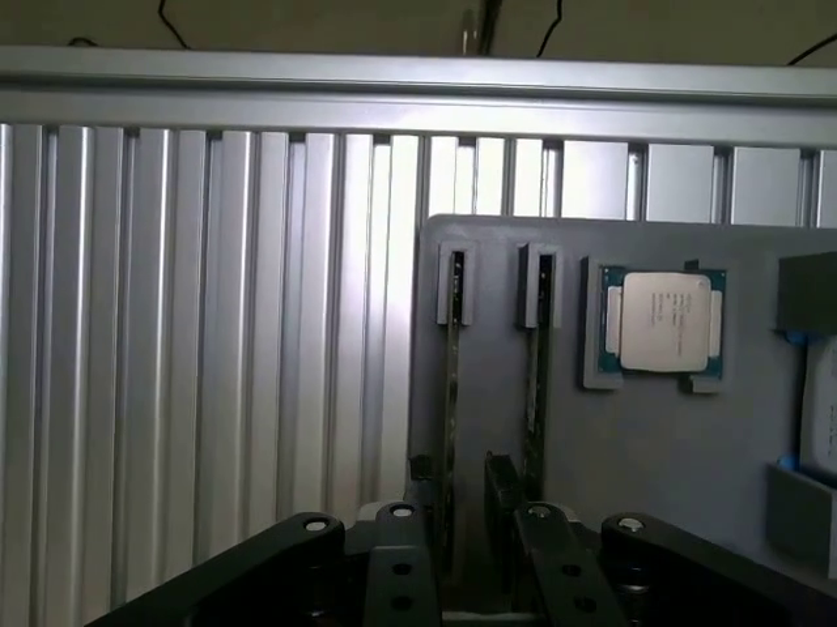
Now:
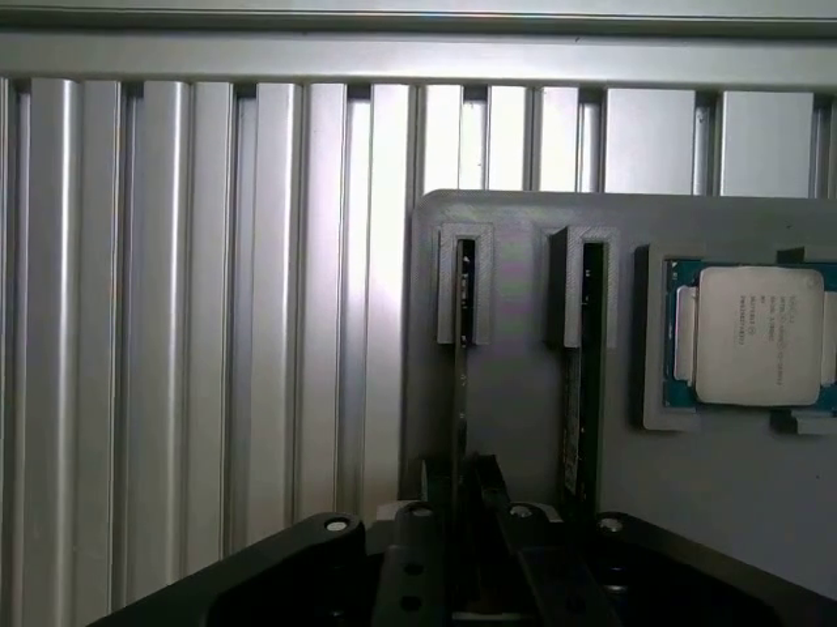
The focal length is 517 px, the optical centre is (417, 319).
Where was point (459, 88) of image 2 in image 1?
[455, 138]
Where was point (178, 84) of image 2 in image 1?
[247, 134]
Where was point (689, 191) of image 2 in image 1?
[623, 216]
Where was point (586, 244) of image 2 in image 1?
[541, 256]
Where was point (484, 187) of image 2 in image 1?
[473, 212]
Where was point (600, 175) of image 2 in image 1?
[558, 204]
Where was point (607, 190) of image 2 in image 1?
[563, 215]
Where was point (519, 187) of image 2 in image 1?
[499, 212]
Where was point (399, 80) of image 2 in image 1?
[410, 132]
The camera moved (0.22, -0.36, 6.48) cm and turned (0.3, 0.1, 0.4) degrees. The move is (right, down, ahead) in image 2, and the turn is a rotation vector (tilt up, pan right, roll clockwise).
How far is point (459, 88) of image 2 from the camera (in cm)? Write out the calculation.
Same point in image 1: (455, 138)
Lens distortion: small
With the camera's turn undone = (455, 138) rotated by (-0.3, -0.1, -0.4) degrees = (453, 141)
Disparity in y = 141 - 88 = 53 px
Pixels from centre = 141 - 319 = -178 px
Depth = (focal length * move down - pixels from centre * move ahead) / disparity = (517 * (-0.36) - (-178) * 6.48) / 53 = (-186.12 - (-1153.44)) / 53 = 967.32 / 53 = 18.3 cm
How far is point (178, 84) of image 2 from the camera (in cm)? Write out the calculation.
Same point in image 1: (247, 134)
Lens distortion: small
With the camera's turn undone = (247, 134) rotated by (-0.3, -0.1, -0.4) degrees = (245, 138)
Disparity in x = 245 - 178 = 67 px
Pixels from centre = 245 - 417 = -172 px
Depth = (focal length * move right - pixels from centre * move ahead) / disparity = (517 * 0.22 - (-172) * 6.48) / 67 = (113.74 - (-1114.56)) / 67 = 1228.3 / 67 = 18.3 cm
